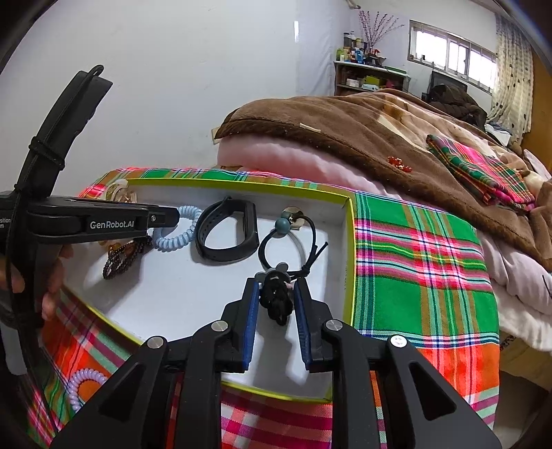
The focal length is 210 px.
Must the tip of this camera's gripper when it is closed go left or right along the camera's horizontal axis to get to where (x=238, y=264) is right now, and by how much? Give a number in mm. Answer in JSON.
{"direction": "left", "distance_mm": 29}

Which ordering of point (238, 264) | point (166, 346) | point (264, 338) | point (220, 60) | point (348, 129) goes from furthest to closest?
1. point (220, 60)
2. point (348, 129)
3. point (238, 264)
4. point (264, 338)
5. point (166, 346)

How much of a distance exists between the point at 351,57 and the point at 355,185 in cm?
213.5

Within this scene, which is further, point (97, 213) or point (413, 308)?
point (413, 308)

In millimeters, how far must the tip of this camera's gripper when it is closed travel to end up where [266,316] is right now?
21

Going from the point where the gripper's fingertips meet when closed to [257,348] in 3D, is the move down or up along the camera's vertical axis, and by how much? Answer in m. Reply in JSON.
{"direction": "down", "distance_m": 0.036}

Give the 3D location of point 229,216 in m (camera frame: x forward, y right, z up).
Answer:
(0.203, -0.043, 0.014)

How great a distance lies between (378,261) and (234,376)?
0.136 metres

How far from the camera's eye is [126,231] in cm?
10.1

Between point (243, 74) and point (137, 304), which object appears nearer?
point (137, 304)

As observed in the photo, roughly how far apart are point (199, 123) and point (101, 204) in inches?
41.20

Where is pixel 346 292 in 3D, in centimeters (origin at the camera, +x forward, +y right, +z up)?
(11.7, 4.3, -3.6)

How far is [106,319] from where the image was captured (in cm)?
9.6

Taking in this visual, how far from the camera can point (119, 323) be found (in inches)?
4.88

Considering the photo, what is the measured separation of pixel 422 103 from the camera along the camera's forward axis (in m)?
1.015

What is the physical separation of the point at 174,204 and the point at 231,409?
0.209m

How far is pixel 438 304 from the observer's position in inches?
4.91

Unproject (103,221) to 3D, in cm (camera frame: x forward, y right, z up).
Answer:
(8.5, -8.9, 0.5)

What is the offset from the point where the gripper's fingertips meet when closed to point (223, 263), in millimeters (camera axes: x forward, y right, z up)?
(35, -41, 11)

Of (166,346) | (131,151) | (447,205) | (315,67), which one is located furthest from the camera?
(315,67)

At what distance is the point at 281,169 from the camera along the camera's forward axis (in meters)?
0.354

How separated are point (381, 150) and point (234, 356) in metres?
0.434

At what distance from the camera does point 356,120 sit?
0.412 m

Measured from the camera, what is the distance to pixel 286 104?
405mm

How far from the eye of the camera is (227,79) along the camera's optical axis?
3.002 feet

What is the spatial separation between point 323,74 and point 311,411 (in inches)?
84.19

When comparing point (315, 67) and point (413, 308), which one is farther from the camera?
point (315, 67)
